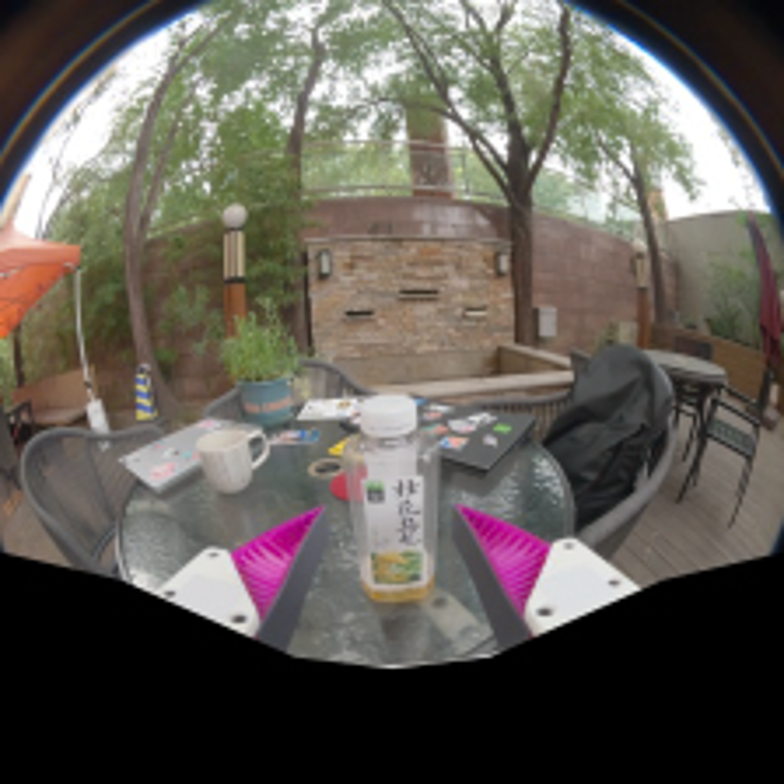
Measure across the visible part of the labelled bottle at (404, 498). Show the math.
True size ≈ 6.1 cm
Opposite edges: (351, 498), (435, 498)
Apparent size = 435 - 351 = 84 px
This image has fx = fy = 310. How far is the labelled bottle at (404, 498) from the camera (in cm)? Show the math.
Distance = focal length × true size / apparent size = 310 × 6.1 / 84 = 22.5 cm
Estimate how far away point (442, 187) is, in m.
3.336
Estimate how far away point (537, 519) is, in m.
0.334
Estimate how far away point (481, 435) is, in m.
0.548
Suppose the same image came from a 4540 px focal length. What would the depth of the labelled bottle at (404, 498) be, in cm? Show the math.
Distance = focal length × true size / apparent size = 4540 × 6.1 / 84 = 329.7 cm
